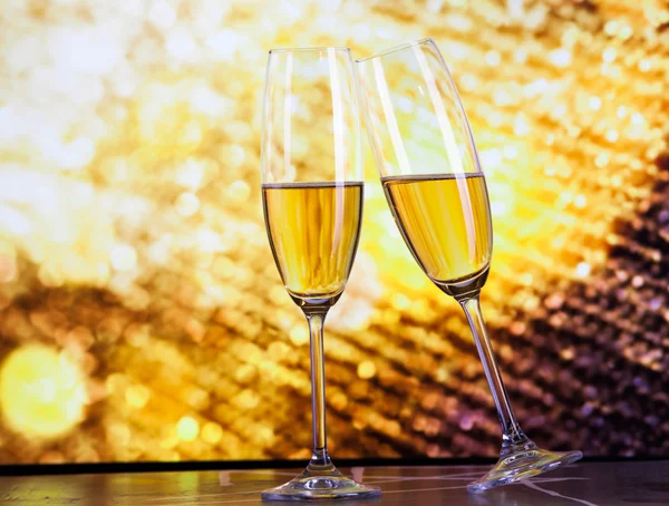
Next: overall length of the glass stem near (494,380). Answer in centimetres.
9 cm end to end.
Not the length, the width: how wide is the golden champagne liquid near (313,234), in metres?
Maybe 0.05 m.
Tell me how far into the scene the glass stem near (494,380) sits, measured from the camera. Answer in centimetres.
Close to 79 cm.
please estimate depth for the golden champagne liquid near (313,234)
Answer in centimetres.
Depth: 77 cm.
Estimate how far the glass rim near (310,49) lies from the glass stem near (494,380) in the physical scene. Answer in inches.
Best guess: 8 in.
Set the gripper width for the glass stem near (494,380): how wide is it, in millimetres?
I'd say 7 mm.
